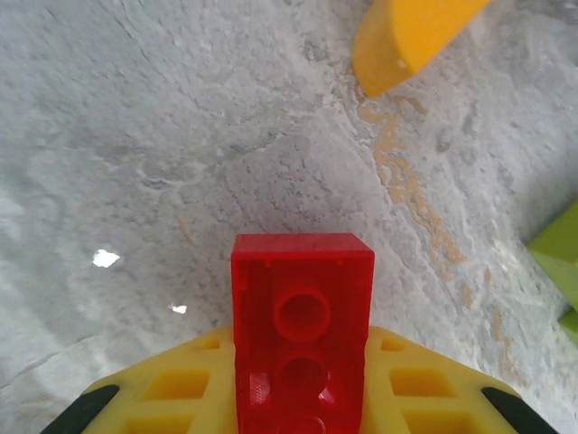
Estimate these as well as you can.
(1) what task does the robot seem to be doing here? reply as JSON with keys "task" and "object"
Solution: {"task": "picking up or placing a toy building brick", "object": "red brick"}
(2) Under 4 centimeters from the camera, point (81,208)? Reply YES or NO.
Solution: NO.
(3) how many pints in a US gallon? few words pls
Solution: 8 pints
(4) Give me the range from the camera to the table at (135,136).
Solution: 10.0 centimeters.
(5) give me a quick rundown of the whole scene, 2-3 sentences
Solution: A gripper with yellow fingers and dark tips is at a red toy brick, above a grey, stone-look surface. A yellow-orange piece sits near the top edge and something green is partly in view at the right. The surface has tan streaks and some shiny reflections.
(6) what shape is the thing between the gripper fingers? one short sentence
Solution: It's a rectangular block, hollow on the side facing the camera with round tubes inside.
